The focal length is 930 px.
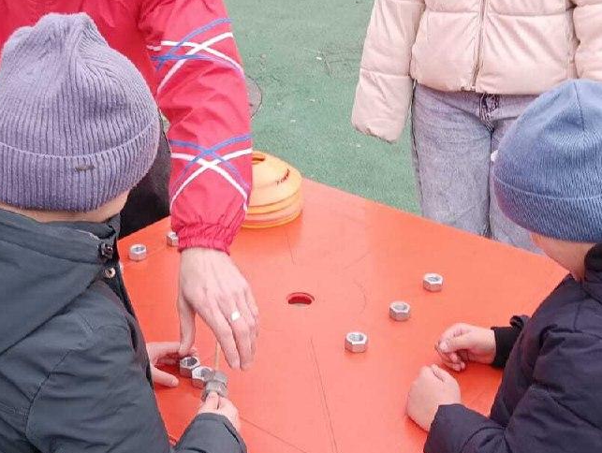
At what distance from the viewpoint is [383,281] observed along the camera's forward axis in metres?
2.04

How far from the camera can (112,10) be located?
76.0 inches

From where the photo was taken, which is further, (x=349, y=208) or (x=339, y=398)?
(x=349, y=208)

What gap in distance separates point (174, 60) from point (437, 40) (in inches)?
36.5

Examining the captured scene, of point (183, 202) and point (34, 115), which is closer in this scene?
point (34, 115)

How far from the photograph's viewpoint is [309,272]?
6.82 feet

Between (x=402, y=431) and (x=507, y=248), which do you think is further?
(x=507, y=248)

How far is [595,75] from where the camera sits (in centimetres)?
249

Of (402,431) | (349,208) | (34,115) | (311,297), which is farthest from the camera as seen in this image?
(349,208)

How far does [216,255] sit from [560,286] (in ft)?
1.91

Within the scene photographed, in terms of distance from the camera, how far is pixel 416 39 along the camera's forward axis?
265 cm

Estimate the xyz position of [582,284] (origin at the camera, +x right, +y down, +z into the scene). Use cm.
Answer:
(43, 8, 145)

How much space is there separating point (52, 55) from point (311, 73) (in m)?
4.19

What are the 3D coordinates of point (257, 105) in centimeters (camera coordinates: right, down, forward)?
(-23, -64, 485)

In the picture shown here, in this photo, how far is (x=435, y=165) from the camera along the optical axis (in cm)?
272

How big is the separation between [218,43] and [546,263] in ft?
2.82

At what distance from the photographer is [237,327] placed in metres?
1.58

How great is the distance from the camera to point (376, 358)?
1796 millimetres

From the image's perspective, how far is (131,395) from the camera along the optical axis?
1263mm

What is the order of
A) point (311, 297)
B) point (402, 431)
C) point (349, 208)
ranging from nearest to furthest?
point (402, 431)
point (311, 297)
point (349, 208)

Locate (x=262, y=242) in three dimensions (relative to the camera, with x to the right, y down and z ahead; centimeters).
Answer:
(-9, 4, 219)

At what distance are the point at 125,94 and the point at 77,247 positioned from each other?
21cm

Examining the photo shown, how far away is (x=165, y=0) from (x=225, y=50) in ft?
0.55
